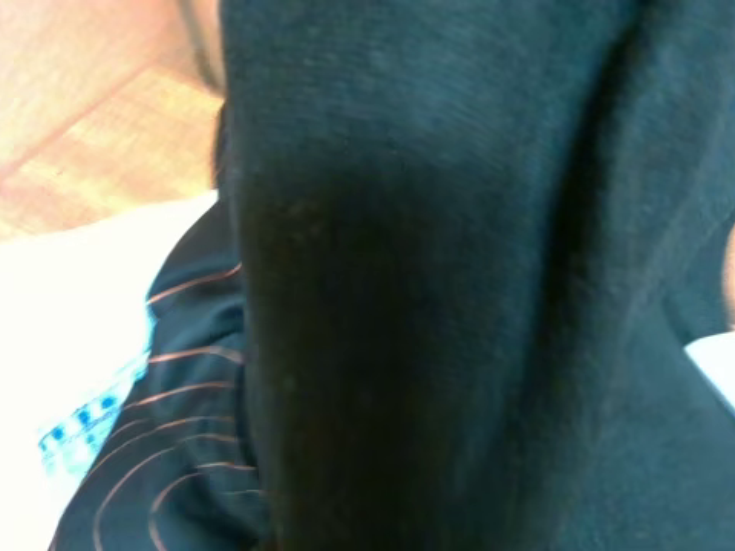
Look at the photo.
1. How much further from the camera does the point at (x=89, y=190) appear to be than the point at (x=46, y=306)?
roughly 118 millimeters
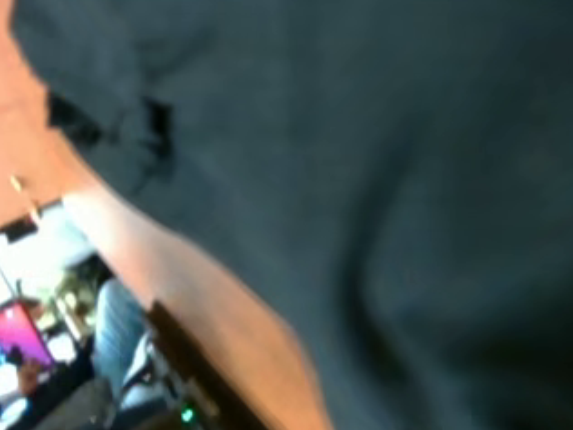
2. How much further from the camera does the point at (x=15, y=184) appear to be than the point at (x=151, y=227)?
roughly 481 millimeters
